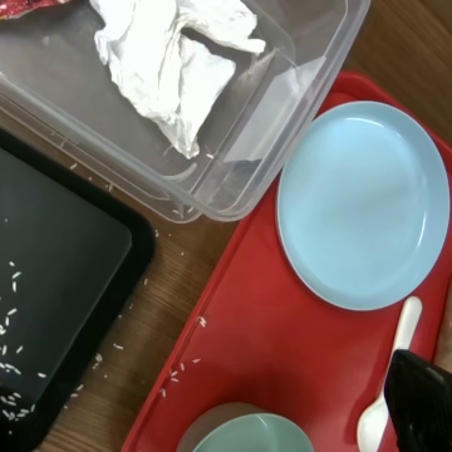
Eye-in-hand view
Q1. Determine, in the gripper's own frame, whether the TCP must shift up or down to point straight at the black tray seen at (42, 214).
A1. down

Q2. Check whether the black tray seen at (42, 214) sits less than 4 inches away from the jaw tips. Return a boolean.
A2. false

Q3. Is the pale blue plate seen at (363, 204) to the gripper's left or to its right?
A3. right

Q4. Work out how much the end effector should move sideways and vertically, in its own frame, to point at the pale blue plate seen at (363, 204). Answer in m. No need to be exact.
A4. 0.16 metres right / 0.07 metres down

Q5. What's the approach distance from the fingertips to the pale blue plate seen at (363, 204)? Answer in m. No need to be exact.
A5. 0.28 metres

